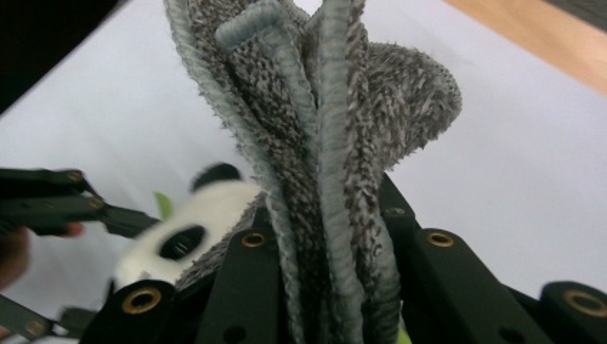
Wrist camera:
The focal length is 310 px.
In this photo, does the point at 435,52 lie less than 46cm from the point the shot was taken from? (yes/no)
yes

How far is the point at 444,37 from where the picture was taken? Tell me briefly.
Roughly 27.4cm from the viewpoint.

In this image, which is closer: the point at 554,251 or the point at 524,48? Answer in a sentence.
It looks like the point at 554,251 is nearer.

